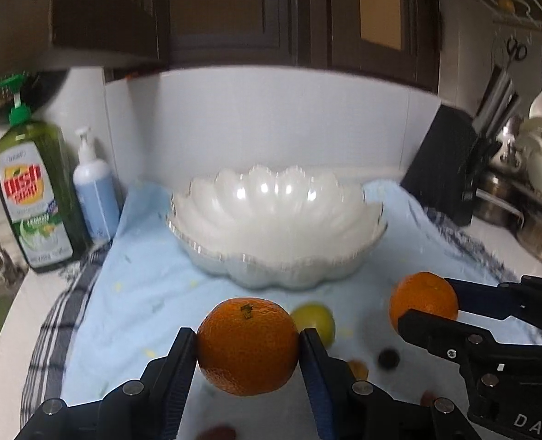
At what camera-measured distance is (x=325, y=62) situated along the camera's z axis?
516 mm

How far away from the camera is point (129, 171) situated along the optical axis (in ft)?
1.40

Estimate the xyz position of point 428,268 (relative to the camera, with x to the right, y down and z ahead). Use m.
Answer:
(0.230, 0.062, 0.362)

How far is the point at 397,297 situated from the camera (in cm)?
14.5

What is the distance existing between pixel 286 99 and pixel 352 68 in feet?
0.67

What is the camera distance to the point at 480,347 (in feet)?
0.27

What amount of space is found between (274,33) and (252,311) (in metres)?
0.62

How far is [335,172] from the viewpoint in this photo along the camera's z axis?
1.849 ft

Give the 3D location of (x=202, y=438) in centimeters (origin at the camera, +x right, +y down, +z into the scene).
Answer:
(-4.7, 15.6, 15.5)

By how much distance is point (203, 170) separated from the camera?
1.564 ft

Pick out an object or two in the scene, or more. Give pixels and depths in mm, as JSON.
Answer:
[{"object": "black knife block", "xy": [449, 170], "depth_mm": 459}, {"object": "yellow-green fruit", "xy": [318, 320], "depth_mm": 227}, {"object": "light blue cloth", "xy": [140, 299], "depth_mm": 287}, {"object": "white scalloped bowl", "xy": [277, 266], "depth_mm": 257}, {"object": "green dish soap bottle", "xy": [35, 198], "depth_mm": 280}, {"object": "white pump bottle", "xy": [94, 198], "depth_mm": 353}]

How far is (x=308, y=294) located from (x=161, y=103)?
0.35 m

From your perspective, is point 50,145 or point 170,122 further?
point 170,122

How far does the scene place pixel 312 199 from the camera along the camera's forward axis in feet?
1.54

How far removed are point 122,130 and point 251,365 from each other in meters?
0.42

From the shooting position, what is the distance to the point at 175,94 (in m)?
0.40

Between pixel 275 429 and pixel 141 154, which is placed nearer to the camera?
pixel 275 429

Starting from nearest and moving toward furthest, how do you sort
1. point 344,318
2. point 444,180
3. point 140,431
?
point 140,431 → point 344,318 → point 444,180
